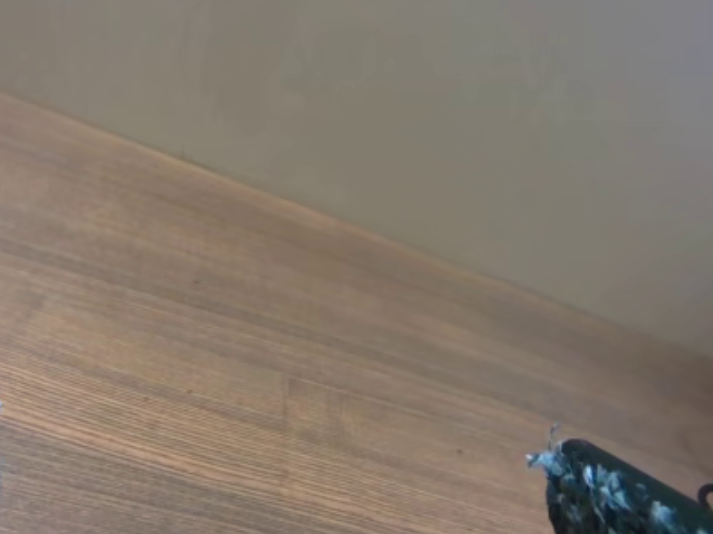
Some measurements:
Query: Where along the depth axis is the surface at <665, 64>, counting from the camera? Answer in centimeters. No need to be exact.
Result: Roughly 59 centimeters.
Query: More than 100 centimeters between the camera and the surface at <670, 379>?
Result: No.
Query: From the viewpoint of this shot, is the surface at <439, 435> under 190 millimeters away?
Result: No.
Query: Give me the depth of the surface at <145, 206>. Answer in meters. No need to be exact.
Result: Roughly 0.48 meters.
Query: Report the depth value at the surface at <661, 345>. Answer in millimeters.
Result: Roughly 754 millimeters.
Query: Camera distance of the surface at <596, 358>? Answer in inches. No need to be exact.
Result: Roughly 25 inches.
